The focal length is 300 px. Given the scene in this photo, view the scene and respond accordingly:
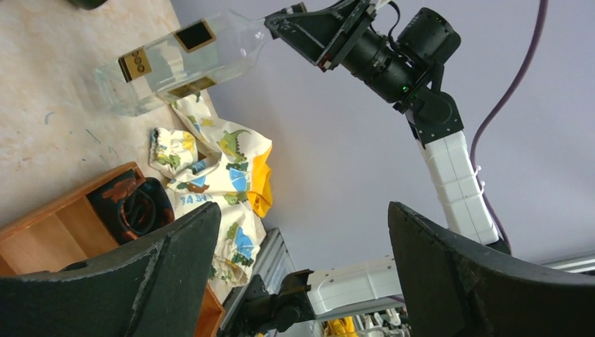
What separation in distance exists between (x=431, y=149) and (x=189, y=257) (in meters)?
0.394

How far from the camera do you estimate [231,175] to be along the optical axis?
22.65 inches

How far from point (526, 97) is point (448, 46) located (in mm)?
426

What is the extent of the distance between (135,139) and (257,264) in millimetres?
395

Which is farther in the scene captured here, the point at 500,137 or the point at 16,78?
the point at 500,137

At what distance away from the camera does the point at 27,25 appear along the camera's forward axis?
0.358 metres

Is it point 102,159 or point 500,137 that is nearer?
point 102,159

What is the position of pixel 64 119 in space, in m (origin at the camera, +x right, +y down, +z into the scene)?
(-0.289, -0.060, 0.364)

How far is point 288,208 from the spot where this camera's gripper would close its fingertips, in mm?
723

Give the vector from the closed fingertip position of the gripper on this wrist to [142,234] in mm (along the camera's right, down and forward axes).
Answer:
(-184, 56, 197)

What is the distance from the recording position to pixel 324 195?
83.6 centimetres

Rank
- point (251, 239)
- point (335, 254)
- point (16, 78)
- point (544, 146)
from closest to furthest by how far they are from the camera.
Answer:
point (16, 78) → point (251, 239) → point (544, 146) → point (335, 254)

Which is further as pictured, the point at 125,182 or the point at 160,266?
the point at 125,182

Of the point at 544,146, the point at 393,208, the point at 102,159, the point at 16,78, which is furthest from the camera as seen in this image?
the point at 544,146

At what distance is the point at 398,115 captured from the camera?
2.462ft

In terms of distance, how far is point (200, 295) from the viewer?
4.83 inches

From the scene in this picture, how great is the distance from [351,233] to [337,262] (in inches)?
3.94

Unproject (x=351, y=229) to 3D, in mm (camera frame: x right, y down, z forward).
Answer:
(136, 169, 846)

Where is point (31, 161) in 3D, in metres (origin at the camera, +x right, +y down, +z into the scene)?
(-0.285, -0.007, 0.315)

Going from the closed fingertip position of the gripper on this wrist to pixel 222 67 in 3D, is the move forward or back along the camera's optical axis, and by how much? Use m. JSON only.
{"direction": "forward", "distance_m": 0.221}

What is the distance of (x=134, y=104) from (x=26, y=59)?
0.116 metres

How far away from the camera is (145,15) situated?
59.1 centimetres

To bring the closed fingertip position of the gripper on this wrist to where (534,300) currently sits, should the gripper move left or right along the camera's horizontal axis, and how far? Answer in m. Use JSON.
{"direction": "right", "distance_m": 0.042}

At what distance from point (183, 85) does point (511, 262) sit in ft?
1.264

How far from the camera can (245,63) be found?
38.0 centimetres

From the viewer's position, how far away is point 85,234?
1.058ft

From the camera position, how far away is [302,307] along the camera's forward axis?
20.73 inches
